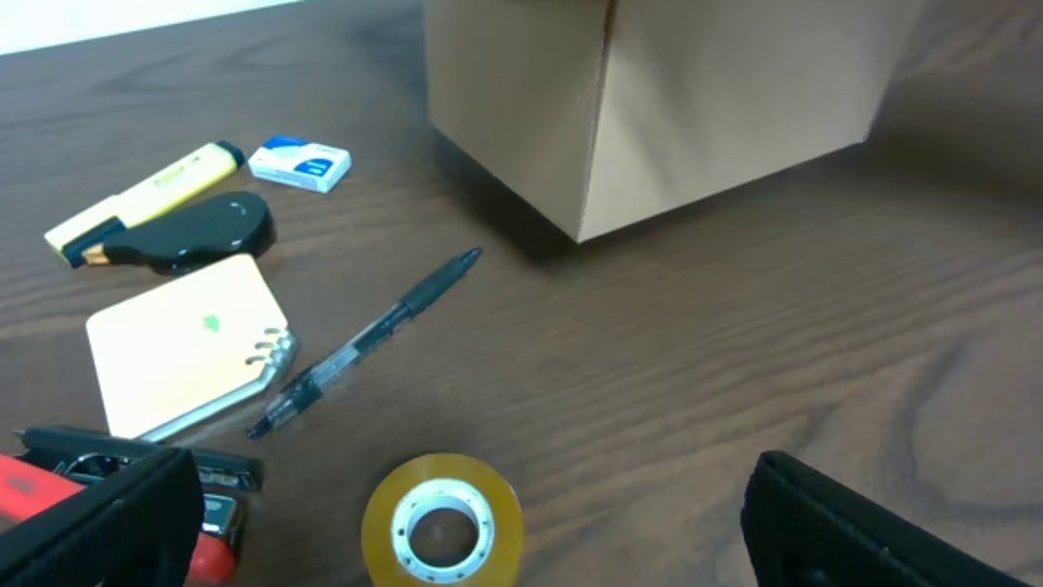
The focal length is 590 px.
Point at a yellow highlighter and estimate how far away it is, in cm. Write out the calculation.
Position in the image: (132, 206)
Edges: (57, 252), (232, 146)
Size in the image = sqrt((232 - 57)**2 + (252 - 146)**2) = 205 px
True size ~ 11.3 cm
Distance = focal length * true size / size in the image = 590 * 11.3 / 205 = 32.5 cm
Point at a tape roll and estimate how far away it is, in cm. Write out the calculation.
Position in the image: (453, 482)
Edges: (363, 526), (522, 526)
Size in the image = 522 - 363 = 159 px
True size ~ 5.4 cm
Distance = focal length * true size / size in the image = 590 * 5.4 / 159 = 20.0 cm
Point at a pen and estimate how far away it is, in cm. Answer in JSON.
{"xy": [310, 381], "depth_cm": 25.8}
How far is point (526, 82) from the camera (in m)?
0.232
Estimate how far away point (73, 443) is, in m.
0.224
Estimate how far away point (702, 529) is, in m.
0.217
